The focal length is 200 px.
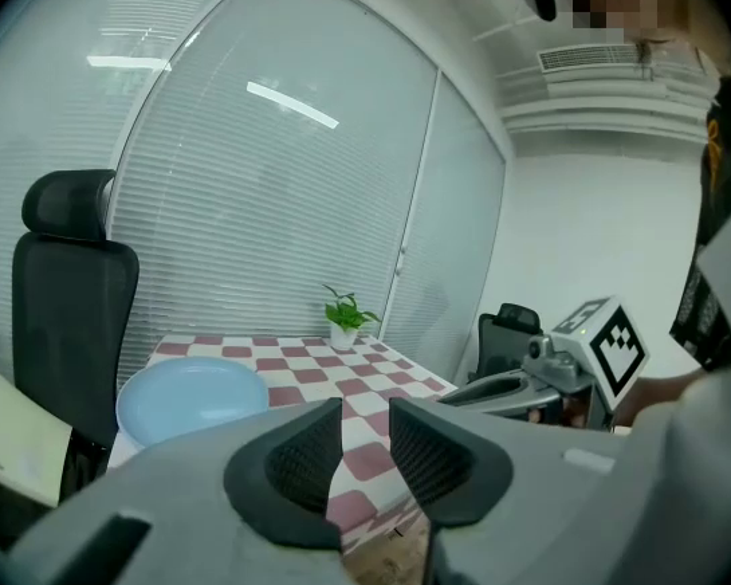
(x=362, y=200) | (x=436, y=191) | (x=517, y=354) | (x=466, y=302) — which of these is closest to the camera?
(x=362, y=200)

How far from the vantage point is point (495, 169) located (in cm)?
140.6

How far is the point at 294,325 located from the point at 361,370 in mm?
320

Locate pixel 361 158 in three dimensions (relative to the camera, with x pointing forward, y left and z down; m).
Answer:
(0.731, 0.016, -0.534)

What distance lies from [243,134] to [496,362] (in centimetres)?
174.3

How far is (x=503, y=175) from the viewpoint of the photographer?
1.516 m

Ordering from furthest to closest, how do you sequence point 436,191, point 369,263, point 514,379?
point 436,191, point 369,263, point 514,379

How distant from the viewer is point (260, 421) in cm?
7.0

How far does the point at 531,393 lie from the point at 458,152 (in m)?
1.415

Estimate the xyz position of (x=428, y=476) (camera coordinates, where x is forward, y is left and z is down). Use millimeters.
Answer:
(68, -28, 82)

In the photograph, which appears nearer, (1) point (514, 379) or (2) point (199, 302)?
(1) point (514, 379)

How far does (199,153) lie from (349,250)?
61.2 centimetres

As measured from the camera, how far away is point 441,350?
142.0 centimetres

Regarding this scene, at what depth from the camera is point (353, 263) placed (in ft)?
2.712

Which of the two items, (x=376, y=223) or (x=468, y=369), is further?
(x=468, y=369)

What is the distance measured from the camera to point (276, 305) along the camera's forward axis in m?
0.683

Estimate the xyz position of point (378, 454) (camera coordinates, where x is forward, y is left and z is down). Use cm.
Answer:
(29.1, -2.3, 27.9)

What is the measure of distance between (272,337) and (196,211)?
1.563ft

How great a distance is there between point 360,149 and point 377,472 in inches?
38.30

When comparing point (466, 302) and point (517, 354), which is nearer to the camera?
point (517, 354)

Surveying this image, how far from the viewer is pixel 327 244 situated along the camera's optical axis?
0.745 metres

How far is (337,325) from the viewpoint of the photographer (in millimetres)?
671

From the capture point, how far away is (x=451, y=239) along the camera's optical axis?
118.2 cm
